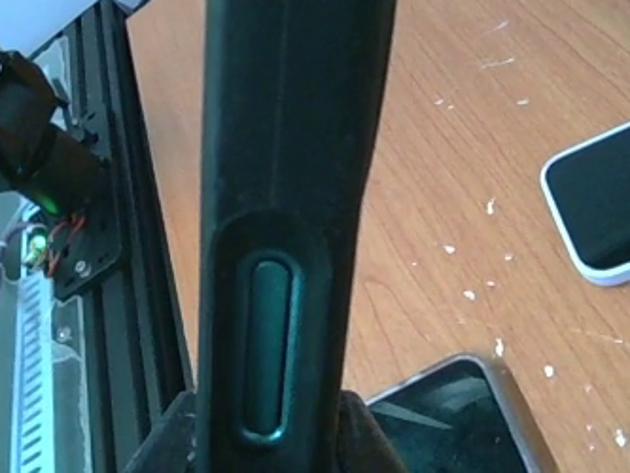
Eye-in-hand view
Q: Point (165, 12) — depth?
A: 718 mm
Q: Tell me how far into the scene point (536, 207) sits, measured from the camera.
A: 392 mm
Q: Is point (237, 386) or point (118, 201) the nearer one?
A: Point (237, 386)
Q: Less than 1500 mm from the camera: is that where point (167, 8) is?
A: Yes
